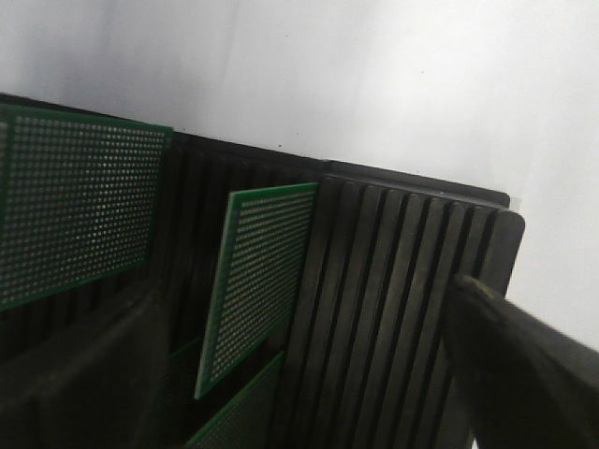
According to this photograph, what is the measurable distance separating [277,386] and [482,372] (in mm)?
129

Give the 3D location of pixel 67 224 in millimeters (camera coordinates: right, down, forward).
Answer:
(-76, 7, 151)

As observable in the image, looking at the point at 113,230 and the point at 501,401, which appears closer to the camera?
the point at 501,401

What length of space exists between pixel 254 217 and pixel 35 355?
0.240 feet

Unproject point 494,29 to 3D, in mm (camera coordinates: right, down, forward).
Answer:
(95, -86, 227)

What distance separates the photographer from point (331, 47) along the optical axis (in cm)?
22.7

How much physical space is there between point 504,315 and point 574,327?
179 mm

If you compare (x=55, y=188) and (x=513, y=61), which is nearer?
(x=55, y=188)

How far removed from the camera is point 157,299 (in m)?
0.103

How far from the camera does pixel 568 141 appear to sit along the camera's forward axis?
0.230 m

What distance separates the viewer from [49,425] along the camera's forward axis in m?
0.066

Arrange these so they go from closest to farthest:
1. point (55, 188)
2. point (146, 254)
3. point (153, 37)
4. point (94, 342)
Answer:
point (94, 342), point (55, 188), point (146, 254), point (153, 37)

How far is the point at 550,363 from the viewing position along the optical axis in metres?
0.073

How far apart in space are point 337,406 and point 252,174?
4.30 inches

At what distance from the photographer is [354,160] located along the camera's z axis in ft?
0.749

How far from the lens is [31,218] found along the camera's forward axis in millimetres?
137

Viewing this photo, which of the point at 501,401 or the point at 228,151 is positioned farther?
the point at 228,151

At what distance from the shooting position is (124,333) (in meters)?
0.088

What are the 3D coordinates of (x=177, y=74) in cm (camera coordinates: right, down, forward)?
(-6.0, -6.3, 22.6)

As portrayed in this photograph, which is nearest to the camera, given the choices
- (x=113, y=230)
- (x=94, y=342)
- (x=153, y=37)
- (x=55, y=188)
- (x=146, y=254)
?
(x=94, y=342)

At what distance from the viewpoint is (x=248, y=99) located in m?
0.227

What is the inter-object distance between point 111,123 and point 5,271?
0.058m

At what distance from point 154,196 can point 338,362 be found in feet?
0.350
